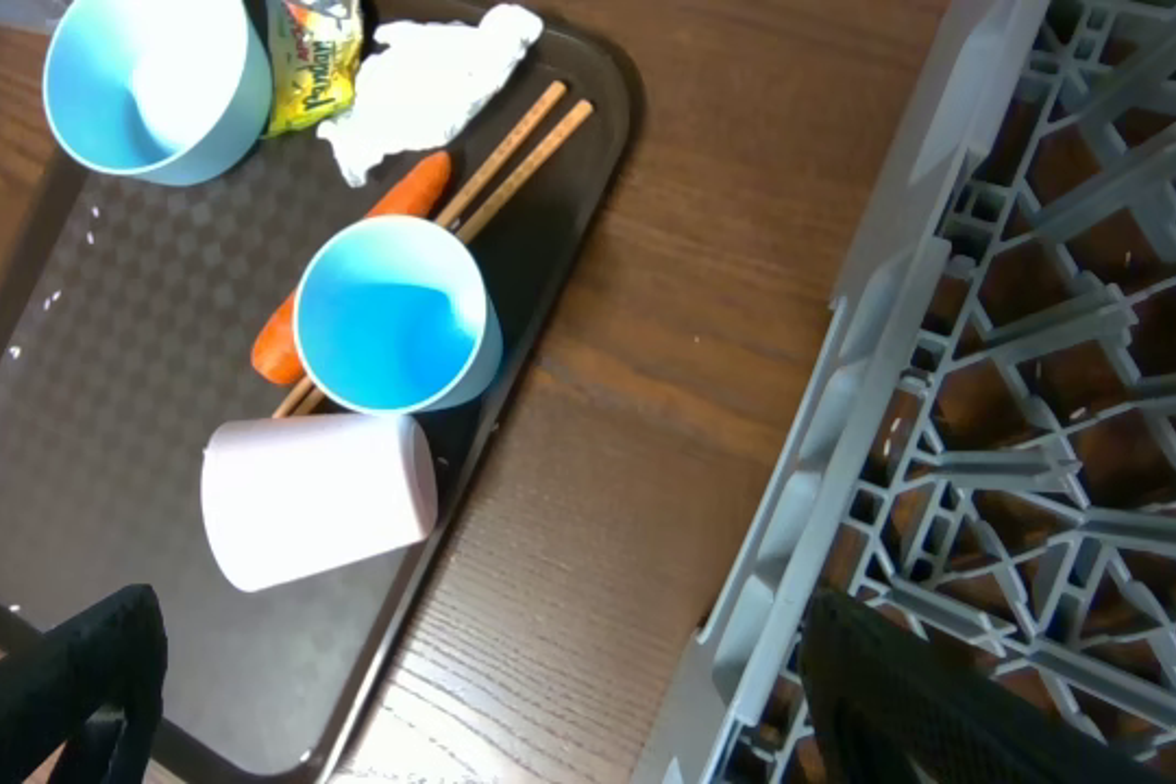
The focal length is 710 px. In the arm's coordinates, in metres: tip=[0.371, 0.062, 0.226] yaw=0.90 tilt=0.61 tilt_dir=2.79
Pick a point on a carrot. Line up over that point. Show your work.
Carrot: pixel (414, 197)
Spot straight below the gripper: (607, 539)
Error right in the image ≈ -0.085 m
Error up in the image ≈ 0.161 m
Image right, in the arm's axes = (cos(yaw), sin(yaw)) = (cos(0.90), sin(0.90)) = (0.622, 0.783)
Image up, in the arm's axes = (-sin(yaw), cos(yaw)) = (-0.783, 0.622)
Move = error right * image right + error up * image up = -0.085 * (0.622, 0.783) + 0.161 * (-0.783, 0.622) = (-0.179, 0.034) m
Goal = tip + move = (0.371, 0.062) + (-0.179, 0.034) = (0.192, 0.096) m
Distance to move = sqrt((-0.179)^2 + 0.034^2) = 0.182 m
Lined up before the move (within 0.02 m)? 0.182 >= 0.02, so no
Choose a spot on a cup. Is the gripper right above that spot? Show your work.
Cup: pixel (157, 68)
Spot straight below the gripper: (607, 539)
Error right in the image ≈ -0.239 m
Error up in the image ≈ 0.252 m
Image right, in the arm's axes = (cos(yaw), sin(yaw)) = (cos(0.90), sin(0.90)) = (0.622, 0.783)
Image up, in the arm's axes = (-sin(yaw), cos(yaw)) = (-0.783, 0.622)
Move = error right * image right + error up * image up = -0.239 * (0.622, 0.783) + 0.252 * (-0.783, 0.622) = (-0.346, -0.030) m
Goal = tip + move = (0.371, 0.062) + (-0.346, -0.030) = (0.025, 0.032) m
Distance to move = sqrt((-0.346)^2 + (-0.030)^2) = 0.347 m
Lined up (within 0.02 m)? 0.347 >= 0.02, so no
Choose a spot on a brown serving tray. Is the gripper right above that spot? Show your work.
Brown serving tray: pixel (103, 377)
Spot straight below the gripper: (607, 539)
Error right in the image ≈ -0.272 m
Error up in the image ≈ 0.083 m
Image right, in the arm's axes = (cos(yaw), sin(yaw)) = (cos(0.90), sin(0.90)) = (0.622, 0.783)
Image up, in the arm's axes = (-sin(yaw), cos(yaw)) = (-0.783, 0.622)
Move = error right * image right + error up * image up = -0.272 * (0.622, 0.783) + 0.083 * (-0.783, 0.622) = (-0.234, -0.161) m
Goal = tip + move = (0.371, 0.062) + (-0.234, -0.161) = (0.137, -0.099) m
Distance to move = sqrt((-0.234)^2 + (-0.161)^2) = 0.284 m
Lined up (within 0.02 m)? 0.284 >= 0.02, so no
